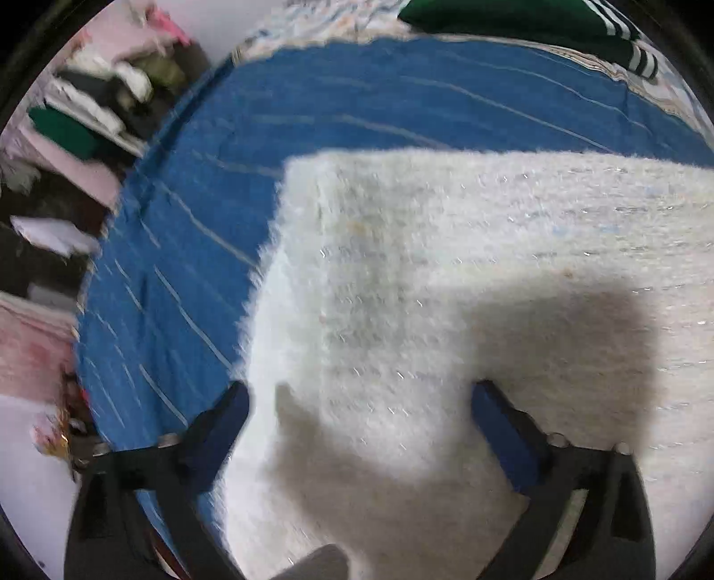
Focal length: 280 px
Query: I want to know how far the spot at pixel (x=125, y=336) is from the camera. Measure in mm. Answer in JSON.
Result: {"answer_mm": 266}
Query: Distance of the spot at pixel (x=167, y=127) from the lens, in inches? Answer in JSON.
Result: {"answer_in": 15.3}
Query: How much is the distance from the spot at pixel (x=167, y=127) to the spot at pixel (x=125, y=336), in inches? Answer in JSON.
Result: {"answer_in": 18.0}
